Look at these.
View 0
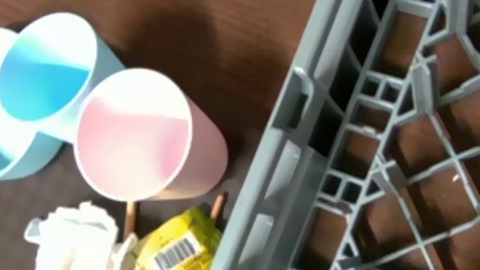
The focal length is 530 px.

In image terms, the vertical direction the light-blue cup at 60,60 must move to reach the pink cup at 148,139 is down.
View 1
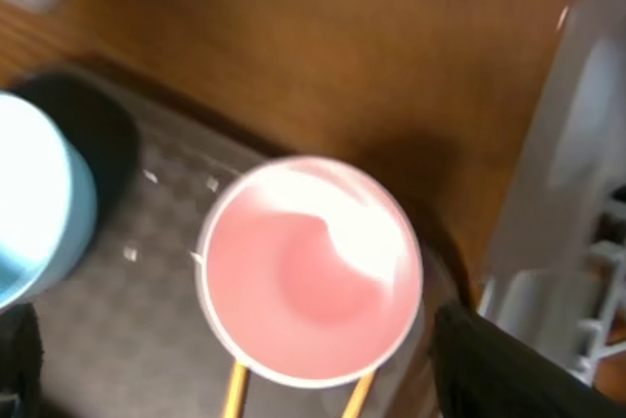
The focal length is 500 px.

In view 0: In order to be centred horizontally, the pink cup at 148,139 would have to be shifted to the right.
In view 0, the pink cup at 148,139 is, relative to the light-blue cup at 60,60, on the right.
